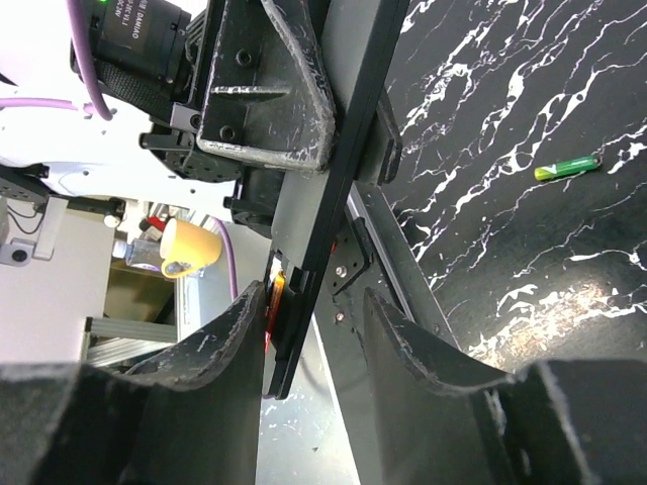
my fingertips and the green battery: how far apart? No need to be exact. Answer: about 26 cm
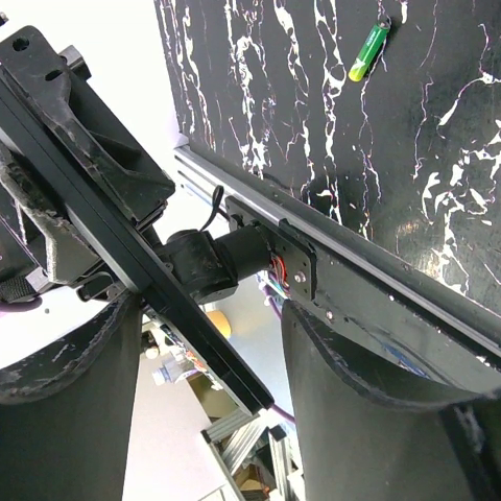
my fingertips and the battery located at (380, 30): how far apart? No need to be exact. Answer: about 23 cm
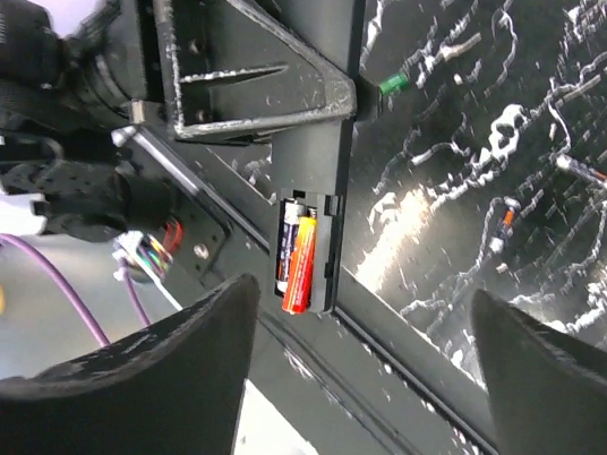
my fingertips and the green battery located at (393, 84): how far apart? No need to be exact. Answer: about 29 cm
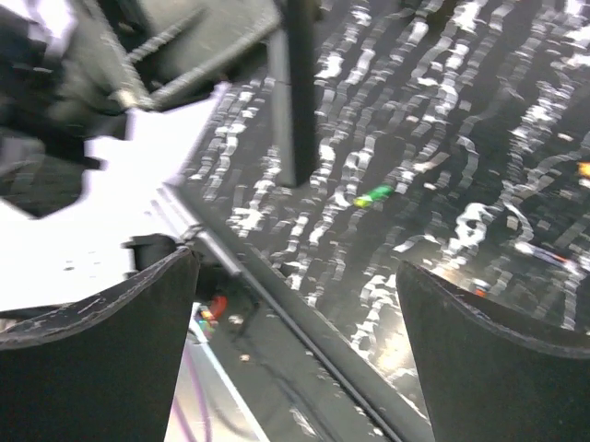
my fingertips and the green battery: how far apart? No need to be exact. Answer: about 30 cm
